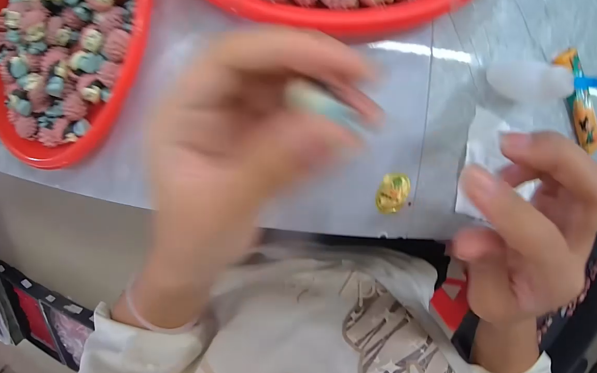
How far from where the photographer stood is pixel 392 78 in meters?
0.169

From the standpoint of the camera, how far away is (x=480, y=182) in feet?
0.307

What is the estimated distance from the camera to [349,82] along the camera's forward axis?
102 mm

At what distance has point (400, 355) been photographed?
8.20 inches

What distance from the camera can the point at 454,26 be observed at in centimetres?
15.7

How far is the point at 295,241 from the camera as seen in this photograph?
1.148 feet

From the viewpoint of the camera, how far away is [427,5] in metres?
0.131

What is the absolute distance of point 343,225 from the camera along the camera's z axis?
0.200m
